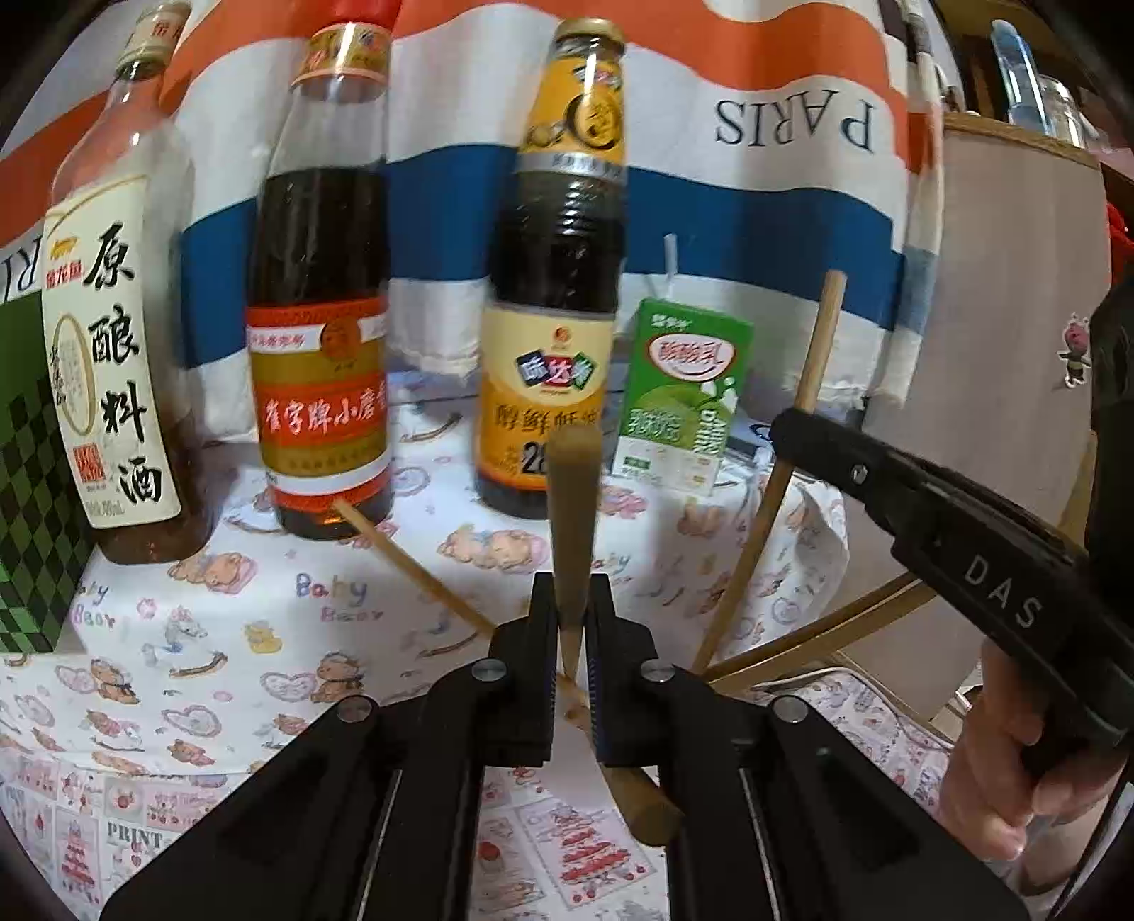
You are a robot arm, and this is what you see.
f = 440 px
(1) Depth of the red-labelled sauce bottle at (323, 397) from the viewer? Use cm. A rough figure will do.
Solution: The depth is 14 cm.
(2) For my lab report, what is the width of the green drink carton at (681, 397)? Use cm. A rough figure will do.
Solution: About 6 cm, judging by the image.
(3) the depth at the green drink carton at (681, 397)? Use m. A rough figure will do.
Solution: About 0.24 m from the camera.
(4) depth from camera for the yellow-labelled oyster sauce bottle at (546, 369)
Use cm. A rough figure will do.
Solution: Around 17 cm.
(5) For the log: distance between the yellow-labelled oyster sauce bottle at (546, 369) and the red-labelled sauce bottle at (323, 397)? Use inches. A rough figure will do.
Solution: My estimate is 4 in.
